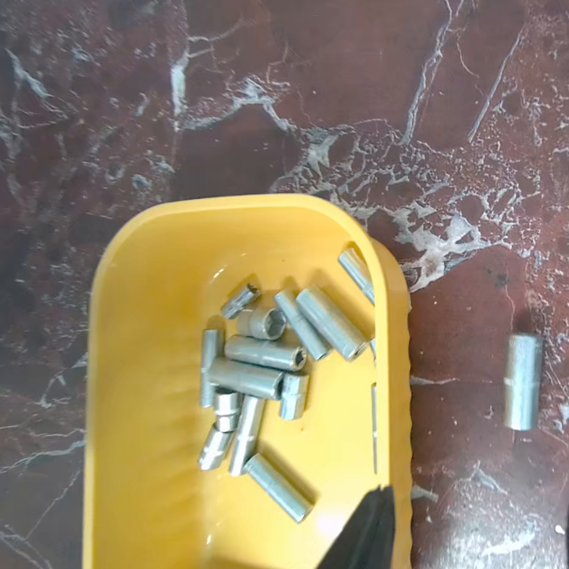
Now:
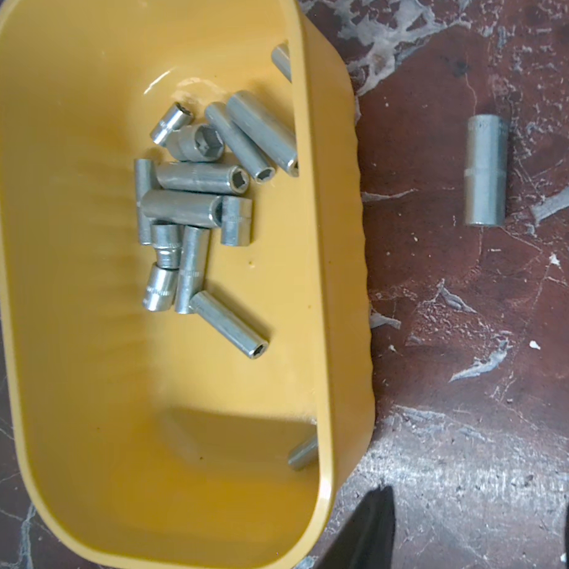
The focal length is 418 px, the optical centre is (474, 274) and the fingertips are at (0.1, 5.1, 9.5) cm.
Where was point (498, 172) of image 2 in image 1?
[532, 384]
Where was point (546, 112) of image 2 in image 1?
out of view
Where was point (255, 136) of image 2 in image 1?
[320, 327]
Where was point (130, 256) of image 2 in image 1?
[190, 416]
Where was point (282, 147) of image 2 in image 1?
[344, 339]
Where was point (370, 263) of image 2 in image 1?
[413, 441]
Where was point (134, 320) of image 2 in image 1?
[188, 476]
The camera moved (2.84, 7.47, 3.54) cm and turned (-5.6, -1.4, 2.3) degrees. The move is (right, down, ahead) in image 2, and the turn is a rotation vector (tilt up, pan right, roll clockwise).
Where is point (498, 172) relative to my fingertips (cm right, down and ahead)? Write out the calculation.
In image 1: (532, 384)
Lens distortion: small, but non-square pixels can throw off triangulation
Depth ≈ 19.0 cm
Right of the camera ≈ 1.1 cm
Down from the camera ≈ -4.3 cm
Offset = (right, down, depth) - fingertips = (1.1, -4.3, 19.0) - (0.1, 5.1, 9.5) = (1.0, -9.4, 9.5) cm
Between the fingers? no
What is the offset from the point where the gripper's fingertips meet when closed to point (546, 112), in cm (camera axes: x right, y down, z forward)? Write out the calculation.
In image 1: out of view, so can't triangulate
Depth ≈ 20.0 cm
Right of the camera ≈ 3.4 cm
Down from the camera ≈ -7.2 cm
Offset = (right, down, depth) - fingertips = (3.4, -7.2, 20.0) - (0.1, 5.1, 9.5) = (3.3, -12.3, 10.5) cm
Between the fingers? no
